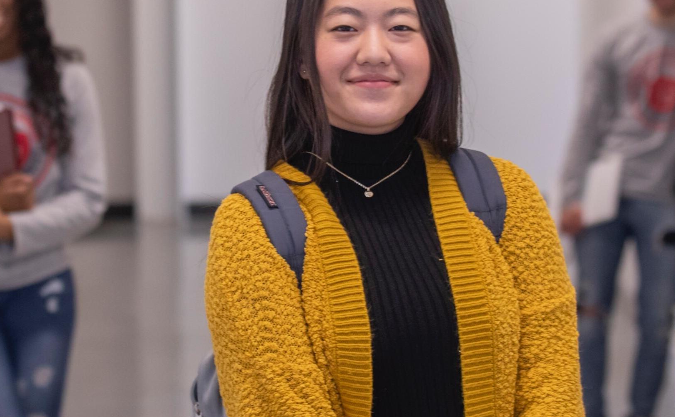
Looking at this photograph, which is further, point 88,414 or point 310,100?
point 88,414

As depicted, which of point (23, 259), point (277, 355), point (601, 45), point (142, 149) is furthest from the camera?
point (142, 149)

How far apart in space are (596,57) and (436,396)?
9.92ft

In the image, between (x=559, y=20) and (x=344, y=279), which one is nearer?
(x=344, y=279)

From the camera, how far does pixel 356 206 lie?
163 cm

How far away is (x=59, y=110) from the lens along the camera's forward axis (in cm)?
309

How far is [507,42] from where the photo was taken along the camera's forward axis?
1195cm

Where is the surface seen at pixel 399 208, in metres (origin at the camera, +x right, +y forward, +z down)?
(0.09, 1.65, 0.00)

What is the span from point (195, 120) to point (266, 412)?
10.5 metres

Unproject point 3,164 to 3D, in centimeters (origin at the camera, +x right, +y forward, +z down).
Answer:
(-82, 289, -11)

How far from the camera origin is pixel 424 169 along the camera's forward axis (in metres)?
1.68

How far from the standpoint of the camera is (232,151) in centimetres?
1195

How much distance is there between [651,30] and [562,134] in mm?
7828

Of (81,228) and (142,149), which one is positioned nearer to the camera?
(81,228)

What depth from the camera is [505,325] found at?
1566mm

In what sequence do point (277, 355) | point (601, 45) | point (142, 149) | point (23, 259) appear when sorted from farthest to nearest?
point (142, 149)
point (601, 45)
point (23, 259)
point (277, 355)

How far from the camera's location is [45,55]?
3124mm

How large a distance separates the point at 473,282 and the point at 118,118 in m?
10.8

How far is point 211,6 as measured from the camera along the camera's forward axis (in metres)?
11.7

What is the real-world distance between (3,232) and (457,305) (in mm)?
1649

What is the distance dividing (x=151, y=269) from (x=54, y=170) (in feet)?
19.0

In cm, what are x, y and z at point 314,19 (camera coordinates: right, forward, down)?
(-3, 161, -26)

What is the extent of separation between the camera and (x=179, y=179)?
11.8m
